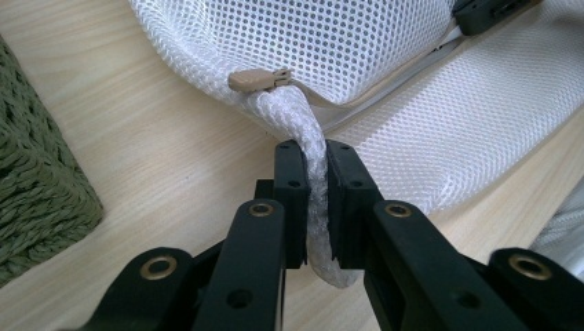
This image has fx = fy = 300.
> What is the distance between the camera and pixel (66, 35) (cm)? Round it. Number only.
19
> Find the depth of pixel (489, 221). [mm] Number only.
164
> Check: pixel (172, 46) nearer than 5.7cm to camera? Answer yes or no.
no
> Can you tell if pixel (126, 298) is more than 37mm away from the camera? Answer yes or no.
yes
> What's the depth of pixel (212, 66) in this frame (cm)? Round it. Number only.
12
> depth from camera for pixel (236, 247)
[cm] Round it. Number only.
6
